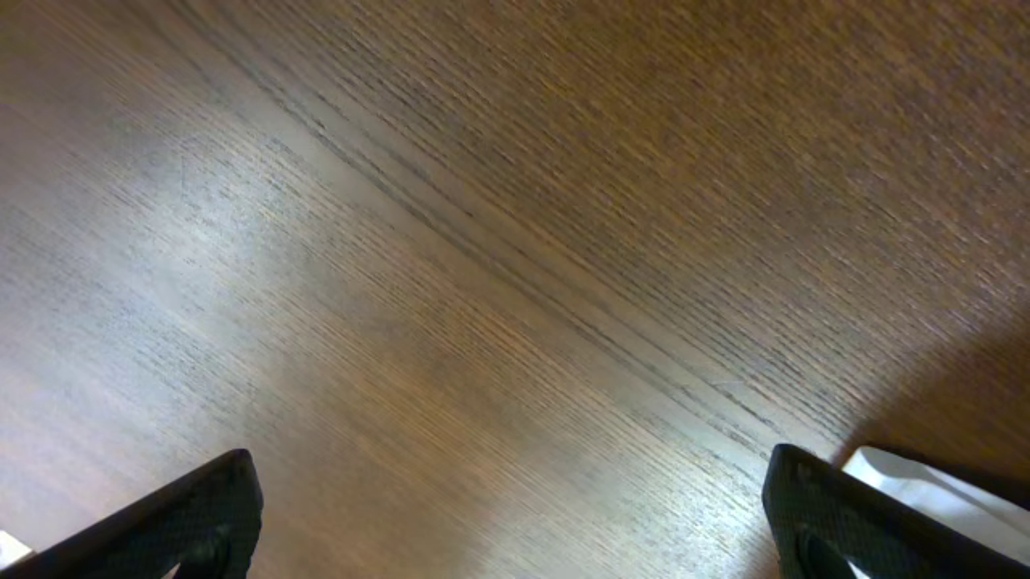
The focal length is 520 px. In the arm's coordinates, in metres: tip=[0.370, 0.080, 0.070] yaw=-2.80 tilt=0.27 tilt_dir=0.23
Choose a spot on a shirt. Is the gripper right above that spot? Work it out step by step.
Shirt: at (950, 483)
Where the gripper would land: (580, 300)
Error right in the picture ≈ 0.114 m
Error up in the picture ≈ -0.044 m
Picture right, in the arm's axes = (cos(yaw), sin(yaw)) = (cos(-2.80), sin(-2.80)) = (-0.942, -0.335)
Picture up, in the arm's axes = (-sin(yaw), cos(yaw)) = (0.335, -0.942)
Move = error right × picture right + error up × picture up = 0.114 × (-0.942, -0.335) + (-0.044) × (0.335, -0.942) = (-0.122, 0.003) m
New position = tip + move = (0.370, 0.080) + (-0.122, 0.003) = (0.248, 0.083) m
Distance to move = √((-0.122)² + 0.003²) = 0.122 m
Lined up (within 0.02 m)? 0.122 ≥ 0.02, so no
